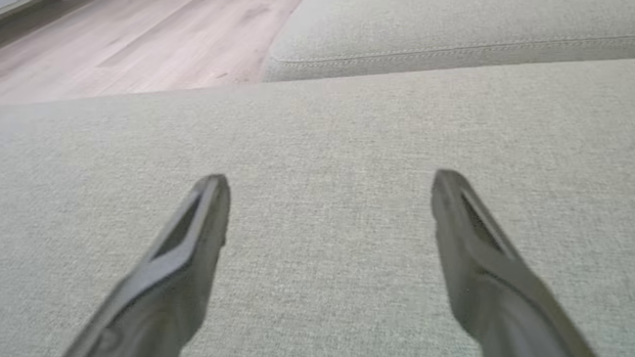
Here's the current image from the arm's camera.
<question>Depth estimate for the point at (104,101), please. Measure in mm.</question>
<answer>506 mm</answer>
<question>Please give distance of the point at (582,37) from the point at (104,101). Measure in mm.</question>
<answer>509 mm</answer>
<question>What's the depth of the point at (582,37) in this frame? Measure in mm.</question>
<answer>532 mm</answer>
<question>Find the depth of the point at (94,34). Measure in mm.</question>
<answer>2251 mm</answer>
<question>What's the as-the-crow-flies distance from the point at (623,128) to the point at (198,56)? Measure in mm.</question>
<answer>1604 mm</answer>
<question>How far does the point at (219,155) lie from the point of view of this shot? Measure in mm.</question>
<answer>340 mm</answer>
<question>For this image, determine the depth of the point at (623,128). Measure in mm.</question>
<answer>295 mm</answer>
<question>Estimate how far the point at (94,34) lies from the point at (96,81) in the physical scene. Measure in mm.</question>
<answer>685 mm</answer>
